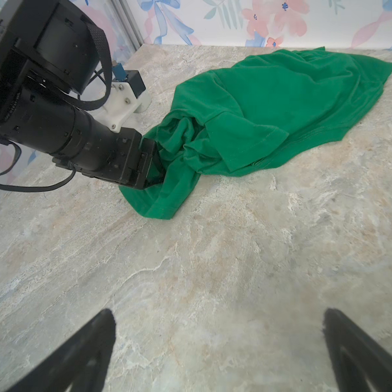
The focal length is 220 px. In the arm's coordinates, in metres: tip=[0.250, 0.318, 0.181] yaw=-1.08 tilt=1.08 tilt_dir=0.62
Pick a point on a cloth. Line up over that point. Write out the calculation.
Cloth: at (279, 102)
Where the gripper would land: (257, 339)
Gap right in the picture: about 0.069 m
Gap up in the picture: about 0.320 m
Picture right, in the arm's axes = (cos(yaw), sin(yaw)) = (cos(-1.08), sin(-1.08)) = (0.471, -0.882)
Picture up, in the arm's axes = (-sin(yaw), cos(yaw)) = (0.882, 0.471)
Move = gap right * picture right + gap up * picture up = 0.069 * (0.471, -0.882) + 0.320 * (0.882, 0.471) = (0.315, 0.090) m
Target = tip + move = (0.250, 0.318) + (0.315, 0.090) = (0.565, 0.408) m
Distance to move = sqrt(0.315^2 + 0.090^2) = 0.328 m
Lined up before moving (within 0.02 m)? 0.328 >= 0.02, so no
